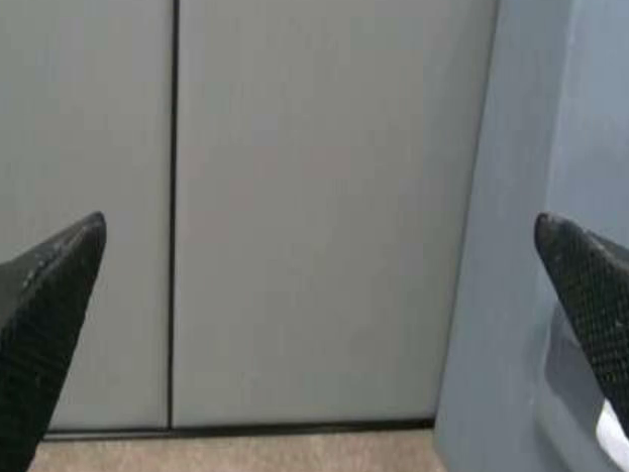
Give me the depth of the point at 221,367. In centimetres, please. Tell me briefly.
From the lens, the point at 221,367 is about 71.1 centimetres away.

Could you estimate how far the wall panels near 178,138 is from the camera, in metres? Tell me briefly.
From the viewpoint of this photo, the wall panels near 178,138 is 0.595 metres away.

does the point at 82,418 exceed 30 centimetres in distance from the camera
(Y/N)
Y

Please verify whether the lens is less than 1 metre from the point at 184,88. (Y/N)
Y

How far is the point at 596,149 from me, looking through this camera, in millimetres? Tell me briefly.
The z-distance from the camera to the point at 596,149 is 512 millimetres.

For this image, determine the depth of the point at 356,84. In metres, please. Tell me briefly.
The distance from the camera to the point at 356,84 is 0.619 metres.

